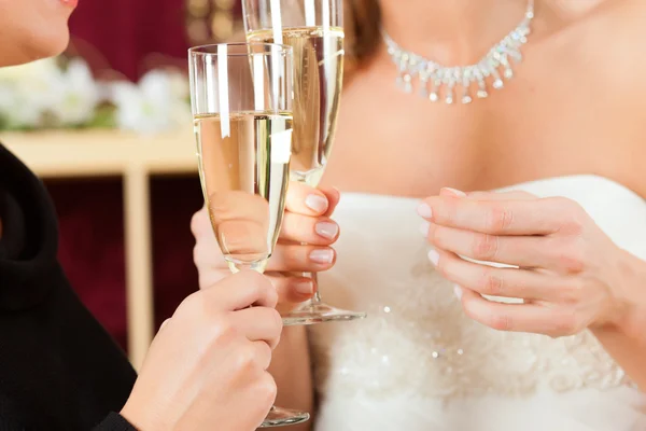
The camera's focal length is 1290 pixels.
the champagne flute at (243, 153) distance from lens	704 mm
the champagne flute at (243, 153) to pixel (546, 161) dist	377 mm
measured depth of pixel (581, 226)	744 mm
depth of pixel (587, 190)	964 mm
